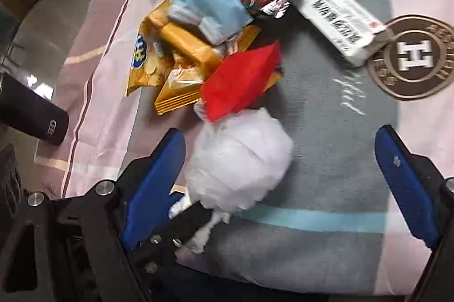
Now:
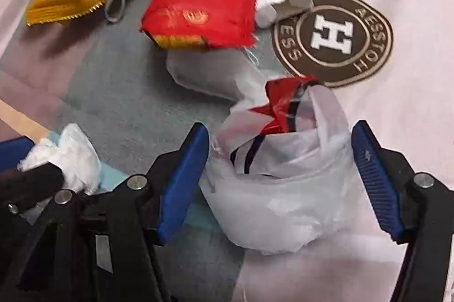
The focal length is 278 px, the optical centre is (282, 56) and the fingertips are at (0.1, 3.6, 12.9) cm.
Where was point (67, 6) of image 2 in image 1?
[193, 92]
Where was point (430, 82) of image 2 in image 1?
out of view
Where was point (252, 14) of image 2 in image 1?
[349, 59]
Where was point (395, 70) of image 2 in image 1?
out of view
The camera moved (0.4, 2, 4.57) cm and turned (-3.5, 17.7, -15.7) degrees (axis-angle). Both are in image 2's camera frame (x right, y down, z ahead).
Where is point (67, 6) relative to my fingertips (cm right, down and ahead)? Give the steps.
Match in image 1: (193, 92)
Lens distortion: too large to triangulate
Estimated depth ≈ 14.8 cm
Right of the camera ≈ -14.9 cm
Down from the camera ≈ -3.5 cm
Offset = (right, down, depth) - fingertips = (-14.9, -3.5, 14.8) - (0.1, 3.6, 12.9) = (-15.0, -7.1, 1.9) cm
If I closed now, would that point be between the fingertips? no
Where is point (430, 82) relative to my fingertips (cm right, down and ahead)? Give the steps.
Match in image 1: out of view, so can't triangulate
Estimated depth ≈ 16.9 cm
Right of the camera ≈ 10.0 cm
Down from the camera ≈ 1.8 cm
Offset = (right, down, depth) - fingertips = (10.0, 1.8, 16.9) - (0.1, 3.6, 12.9) = (9.9, -1.8, 4.0) cm
If I closed now, would that point be between the fingertips? no
